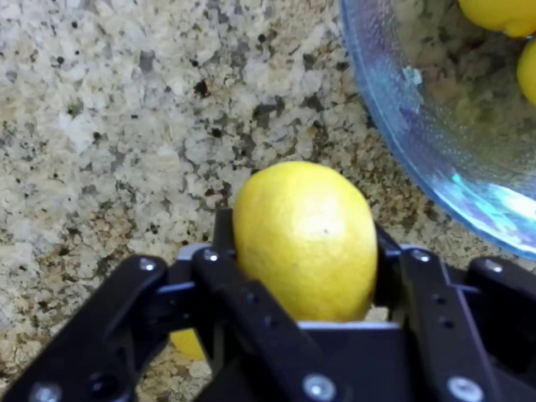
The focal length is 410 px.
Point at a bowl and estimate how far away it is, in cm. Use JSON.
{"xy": [464, 159], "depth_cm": 21.3}
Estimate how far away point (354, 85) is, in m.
0.254
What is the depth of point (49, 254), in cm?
28.7
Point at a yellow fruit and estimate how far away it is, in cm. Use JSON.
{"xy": [303, 224], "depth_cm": 13.1}
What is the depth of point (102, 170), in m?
0.268
